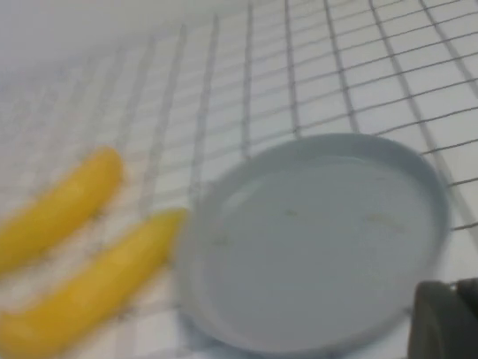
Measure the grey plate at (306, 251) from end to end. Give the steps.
Actual size ≈ 18.2 cm
Edges: (176, 265), (448, 225)
Apparent size = sqrt((448 - 176)^2 + (265 - 225)^2) = 275 px
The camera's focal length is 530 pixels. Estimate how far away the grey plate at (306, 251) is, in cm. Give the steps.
Distance from the camera = focal length * actual size / apparent size = 530 * 18.2 / 275 = 35.1 cm
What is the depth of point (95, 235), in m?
0.482
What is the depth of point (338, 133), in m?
0.414
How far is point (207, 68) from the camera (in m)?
0.675
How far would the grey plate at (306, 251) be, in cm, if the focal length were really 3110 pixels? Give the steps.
Distance from the camera = focal length * actual size / apparent size = 3110 * 18.2 / 275 = 205.8 cm
